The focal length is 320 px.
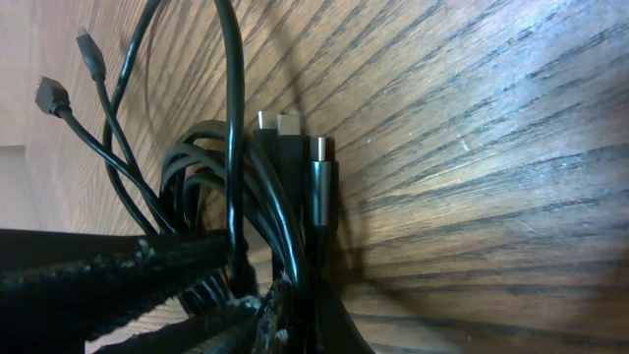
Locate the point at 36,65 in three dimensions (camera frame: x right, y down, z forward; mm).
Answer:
(-396, -159, 455)

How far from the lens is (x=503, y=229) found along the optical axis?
7.3 centimetres

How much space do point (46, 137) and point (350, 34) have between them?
0.579 meters

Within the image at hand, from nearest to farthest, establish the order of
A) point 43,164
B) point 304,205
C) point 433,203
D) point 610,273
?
1. point 610,273
2. point 433,203
3. point 304,205
4. point 43,164

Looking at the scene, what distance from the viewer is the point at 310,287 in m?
0.086

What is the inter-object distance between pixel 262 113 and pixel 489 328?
91mm

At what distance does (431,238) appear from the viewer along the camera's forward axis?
0.279 ft

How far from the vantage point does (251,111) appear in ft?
0.426

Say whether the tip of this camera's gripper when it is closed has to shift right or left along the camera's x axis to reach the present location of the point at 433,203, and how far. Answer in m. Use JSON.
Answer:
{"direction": "right", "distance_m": 0.032}

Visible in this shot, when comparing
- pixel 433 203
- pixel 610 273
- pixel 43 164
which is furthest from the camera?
pixel 43 164

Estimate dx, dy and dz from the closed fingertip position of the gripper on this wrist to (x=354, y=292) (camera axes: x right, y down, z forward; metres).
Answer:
(0.014, 0.004, 0.012)

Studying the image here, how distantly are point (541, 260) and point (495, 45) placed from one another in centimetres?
4.7

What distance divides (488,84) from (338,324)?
6.1cm

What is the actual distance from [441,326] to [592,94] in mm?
65

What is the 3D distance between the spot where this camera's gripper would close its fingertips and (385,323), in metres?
0.026

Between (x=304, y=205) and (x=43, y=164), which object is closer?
(x=304, y=205)

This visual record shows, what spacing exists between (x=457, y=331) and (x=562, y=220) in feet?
0.130

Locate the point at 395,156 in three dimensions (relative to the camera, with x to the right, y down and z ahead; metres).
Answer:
(0.023, -0.005, 0.089)

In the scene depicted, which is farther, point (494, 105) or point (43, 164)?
point (43, 164)

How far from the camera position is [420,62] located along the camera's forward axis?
0.263 ft

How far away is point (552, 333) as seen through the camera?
0.069 m

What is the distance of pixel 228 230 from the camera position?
0.101m

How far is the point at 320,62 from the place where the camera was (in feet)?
0.333

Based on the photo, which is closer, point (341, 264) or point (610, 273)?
point (610, 273)

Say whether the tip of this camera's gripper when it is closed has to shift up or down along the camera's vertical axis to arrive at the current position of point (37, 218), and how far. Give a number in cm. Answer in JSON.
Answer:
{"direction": "down", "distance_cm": 6.8}

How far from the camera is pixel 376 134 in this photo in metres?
0.092

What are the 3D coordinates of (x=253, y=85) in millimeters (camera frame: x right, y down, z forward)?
(-23, -36, 127)
